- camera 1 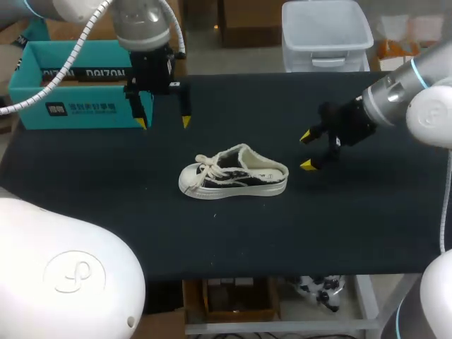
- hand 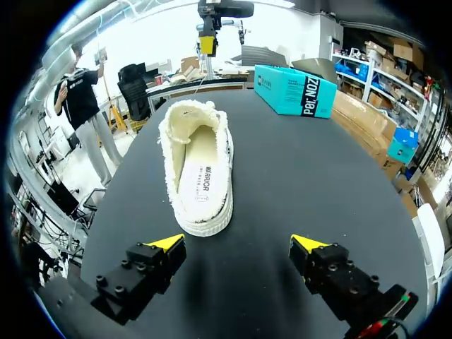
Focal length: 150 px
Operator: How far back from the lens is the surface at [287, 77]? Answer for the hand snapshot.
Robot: About 33.8 cm.
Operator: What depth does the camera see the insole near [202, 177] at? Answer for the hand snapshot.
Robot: About 20.7 cm.
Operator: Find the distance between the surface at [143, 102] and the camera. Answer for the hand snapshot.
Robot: About 147.3 cm.
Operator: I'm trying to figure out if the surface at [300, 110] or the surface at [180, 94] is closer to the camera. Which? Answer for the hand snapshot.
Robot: The surface at [300, 110].
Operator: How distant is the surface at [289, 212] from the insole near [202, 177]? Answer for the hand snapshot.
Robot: About 13.3 cm.
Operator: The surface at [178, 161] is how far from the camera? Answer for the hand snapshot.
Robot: About 20.0 cm.
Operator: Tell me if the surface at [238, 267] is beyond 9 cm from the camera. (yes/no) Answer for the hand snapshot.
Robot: Yes.
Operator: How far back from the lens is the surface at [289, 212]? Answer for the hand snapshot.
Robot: About 19.8 cm.
